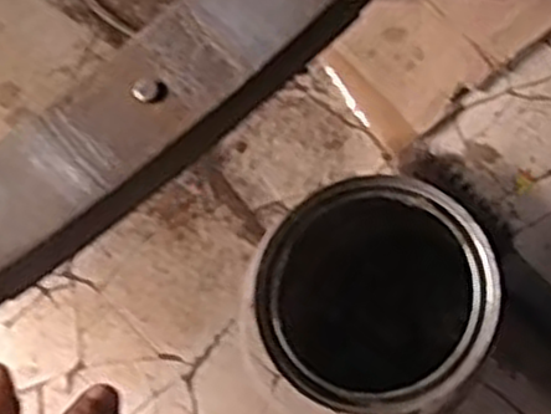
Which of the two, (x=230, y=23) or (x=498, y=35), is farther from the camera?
(x=498, y=35)

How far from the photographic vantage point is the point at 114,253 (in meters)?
0.770

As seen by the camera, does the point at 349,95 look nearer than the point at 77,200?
No

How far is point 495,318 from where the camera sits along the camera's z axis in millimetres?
546

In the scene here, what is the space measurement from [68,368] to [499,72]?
0.420 metres

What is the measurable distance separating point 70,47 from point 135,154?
342 millimetres

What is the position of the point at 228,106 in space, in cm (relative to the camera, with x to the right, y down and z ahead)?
(-2.5, -5.5, 51.7)

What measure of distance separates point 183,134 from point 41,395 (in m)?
0.328

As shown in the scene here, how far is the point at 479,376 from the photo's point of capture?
0.679m

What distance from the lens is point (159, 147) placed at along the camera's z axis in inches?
20.07

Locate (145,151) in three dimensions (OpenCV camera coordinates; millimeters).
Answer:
(-68, -30, 509)

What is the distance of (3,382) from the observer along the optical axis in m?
0.440

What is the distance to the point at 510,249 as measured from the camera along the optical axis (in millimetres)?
672

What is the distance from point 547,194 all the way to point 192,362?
31.1 cm

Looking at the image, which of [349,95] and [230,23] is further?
[349,95]

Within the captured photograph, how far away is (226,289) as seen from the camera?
74.7 cm

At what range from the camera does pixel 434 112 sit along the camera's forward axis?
2.443ft

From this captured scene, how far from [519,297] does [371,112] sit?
196 millimetres

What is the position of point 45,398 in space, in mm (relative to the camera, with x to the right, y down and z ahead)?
(-177, 149, 747)

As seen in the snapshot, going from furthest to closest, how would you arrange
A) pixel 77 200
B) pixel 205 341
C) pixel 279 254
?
1. pixel 205 341
2. pixel 279 254
3. pixel 77 200

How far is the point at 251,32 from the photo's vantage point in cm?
51.6

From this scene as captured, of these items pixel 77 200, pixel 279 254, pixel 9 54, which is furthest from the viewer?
pixel 9 54

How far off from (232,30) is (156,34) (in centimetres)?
4.2
